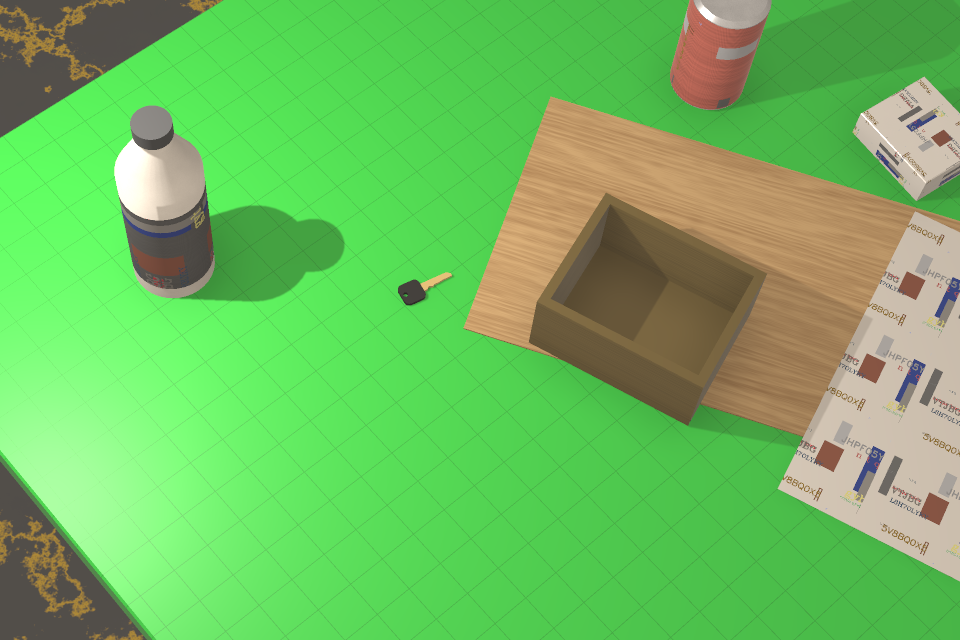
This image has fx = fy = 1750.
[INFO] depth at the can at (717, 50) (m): 1.46
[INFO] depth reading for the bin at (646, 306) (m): 1.43
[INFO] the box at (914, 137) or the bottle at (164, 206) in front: bottle
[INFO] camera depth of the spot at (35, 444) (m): 1.34
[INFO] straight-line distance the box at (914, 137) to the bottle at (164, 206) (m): 0.65
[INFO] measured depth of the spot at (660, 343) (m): 1.42
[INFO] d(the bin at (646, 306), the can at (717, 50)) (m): 0.22
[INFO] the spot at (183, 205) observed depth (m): 1.30
